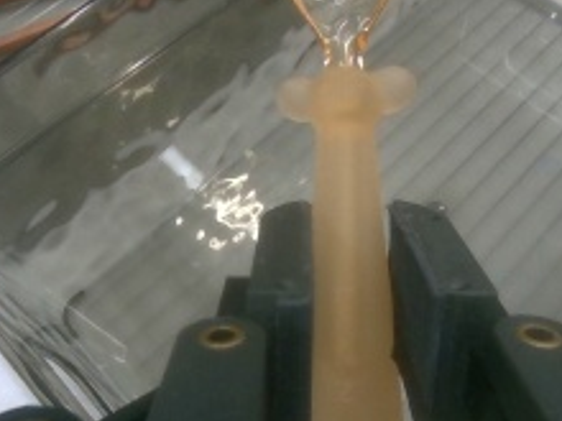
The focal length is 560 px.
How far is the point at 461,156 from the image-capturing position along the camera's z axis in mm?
222

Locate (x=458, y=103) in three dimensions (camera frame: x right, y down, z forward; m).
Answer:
(0.076, -0.046, 0.234)

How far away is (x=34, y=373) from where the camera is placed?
12.3cm

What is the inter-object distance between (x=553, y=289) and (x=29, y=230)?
0.583 ft

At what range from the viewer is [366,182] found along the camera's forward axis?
3.46 inches

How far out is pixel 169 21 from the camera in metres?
0.192

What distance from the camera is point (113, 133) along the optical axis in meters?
0.177

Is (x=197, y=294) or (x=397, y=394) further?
(x=197, y=294)

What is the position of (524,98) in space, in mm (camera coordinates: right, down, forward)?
(105, -48, 233)

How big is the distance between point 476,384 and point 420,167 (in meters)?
0.159

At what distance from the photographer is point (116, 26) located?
7.10 inches

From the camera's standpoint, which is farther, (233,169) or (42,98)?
(233,169)

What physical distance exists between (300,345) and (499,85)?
0.664 ft

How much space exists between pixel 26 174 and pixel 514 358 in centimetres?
13.8

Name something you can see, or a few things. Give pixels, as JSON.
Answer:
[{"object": "clear-bowled spoon", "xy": [348, 159]}]

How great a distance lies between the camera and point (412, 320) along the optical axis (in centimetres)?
7.7

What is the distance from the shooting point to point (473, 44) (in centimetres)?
24.8

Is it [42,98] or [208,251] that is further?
[208,251]
